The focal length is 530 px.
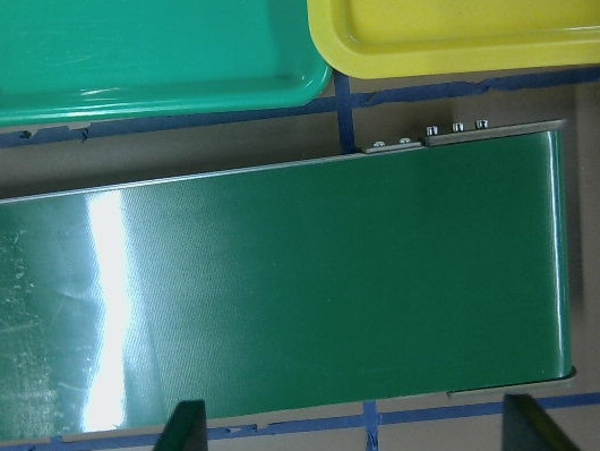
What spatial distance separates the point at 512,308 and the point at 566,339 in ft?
0.127

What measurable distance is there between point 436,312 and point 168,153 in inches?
8.13

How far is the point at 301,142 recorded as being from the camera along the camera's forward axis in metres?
0.361

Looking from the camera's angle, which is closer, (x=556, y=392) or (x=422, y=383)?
(x=422, y=383)

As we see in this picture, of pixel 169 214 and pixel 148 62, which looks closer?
pixel 169 214

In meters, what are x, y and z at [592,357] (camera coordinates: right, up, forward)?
(0.219, -0.099, 0.388)

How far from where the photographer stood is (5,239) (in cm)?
31.1

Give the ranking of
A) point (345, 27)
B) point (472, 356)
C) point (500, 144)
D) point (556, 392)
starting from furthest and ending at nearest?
point (556, 392)
point (345, 27)
point (472, 356)
point (500, 144)

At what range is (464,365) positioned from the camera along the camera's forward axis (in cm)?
31.4

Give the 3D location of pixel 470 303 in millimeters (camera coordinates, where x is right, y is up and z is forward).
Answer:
(100, -46, 307)

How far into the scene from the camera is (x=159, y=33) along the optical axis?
0.347m

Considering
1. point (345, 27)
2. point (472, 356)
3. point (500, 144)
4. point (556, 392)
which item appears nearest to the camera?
point (500, 144)

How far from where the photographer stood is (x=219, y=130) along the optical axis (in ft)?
1.185

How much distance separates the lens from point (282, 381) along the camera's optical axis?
32.1 centimetres

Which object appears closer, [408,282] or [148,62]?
[408,282]

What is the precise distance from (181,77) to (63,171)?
4.19 inches

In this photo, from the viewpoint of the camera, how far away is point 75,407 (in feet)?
1.082

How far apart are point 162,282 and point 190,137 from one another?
10.7 centimetres

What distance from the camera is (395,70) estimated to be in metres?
0.321

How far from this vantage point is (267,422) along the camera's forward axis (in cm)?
40.6

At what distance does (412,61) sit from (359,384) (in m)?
0.199

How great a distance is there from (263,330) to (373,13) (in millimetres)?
213

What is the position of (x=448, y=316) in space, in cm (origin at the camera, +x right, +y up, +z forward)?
(8.8, -5.4, 30.9)
